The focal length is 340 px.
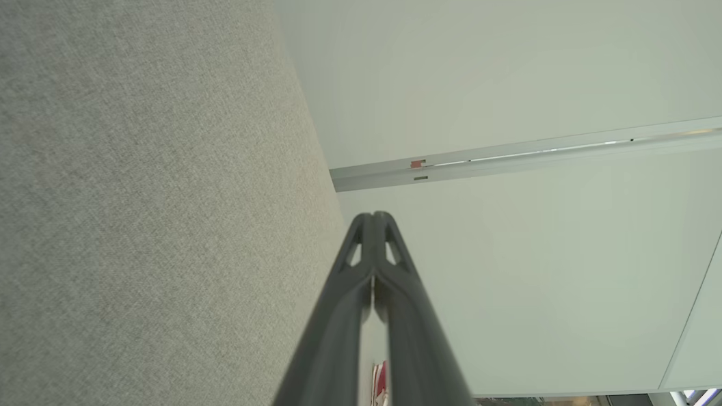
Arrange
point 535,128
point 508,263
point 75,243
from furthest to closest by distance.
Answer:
point 508,263
point 535,128
point 75,243

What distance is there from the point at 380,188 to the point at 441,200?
0.16m

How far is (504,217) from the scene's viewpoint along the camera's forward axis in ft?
2.74

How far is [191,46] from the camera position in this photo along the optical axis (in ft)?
0.72

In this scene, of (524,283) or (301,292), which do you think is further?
(524,283)

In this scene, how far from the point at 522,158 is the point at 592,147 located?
0.467ft

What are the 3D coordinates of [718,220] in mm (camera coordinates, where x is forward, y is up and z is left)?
(752, -42, -855)

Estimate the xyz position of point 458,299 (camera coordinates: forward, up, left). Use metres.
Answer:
(1.013, -0.294, -0.299)

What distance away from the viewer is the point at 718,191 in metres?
0.72

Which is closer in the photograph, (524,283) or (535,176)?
(535,176)

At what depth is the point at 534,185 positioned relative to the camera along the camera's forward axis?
0.78 metres

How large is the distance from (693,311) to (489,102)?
881 mm

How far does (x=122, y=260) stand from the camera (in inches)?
6.39

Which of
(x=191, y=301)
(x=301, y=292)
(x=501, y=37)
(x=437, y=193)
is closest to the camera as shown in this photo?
(x=191, y=301)

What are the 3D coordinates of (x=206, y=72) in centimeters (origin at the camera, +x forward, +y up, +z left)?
(23.2, 9.2, 10.9)

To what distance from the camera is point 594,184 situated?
0.75 metres

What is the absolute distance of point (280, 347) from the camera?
0.29m

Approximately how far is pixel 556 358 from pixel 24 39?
138.4cm

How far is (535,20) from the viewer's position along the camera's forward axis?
0.60 meters

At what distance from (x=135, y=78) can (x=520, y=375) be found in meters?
1.40

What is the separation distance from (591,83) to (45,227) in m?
0.81

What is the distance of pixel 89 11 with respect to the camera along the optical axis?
0.505 ft

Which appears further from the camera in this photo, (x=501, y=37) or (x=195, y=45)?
(x=501, y=37)
